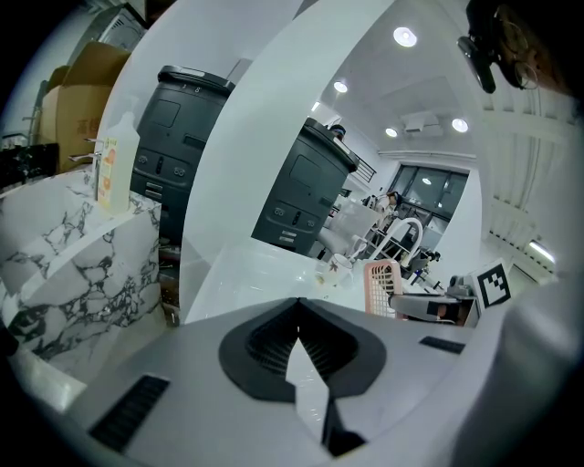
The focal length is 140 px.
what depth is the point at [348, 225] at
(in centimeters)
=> It's roughly 145.0 cm from the lens.
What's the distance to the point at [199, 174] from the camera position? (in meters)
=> That's 0.318 m.
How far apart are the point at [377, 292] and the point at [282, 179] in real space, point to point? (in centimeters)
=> That's roughly 61.1 cm.
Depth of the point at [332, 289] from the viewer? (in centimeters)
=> Roughly 44.5 cm from the viewpoint.
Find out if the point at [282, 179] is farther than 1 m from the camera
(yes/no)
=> no
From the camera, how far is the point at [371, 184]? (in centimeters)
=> Approximately 660.1 cm.
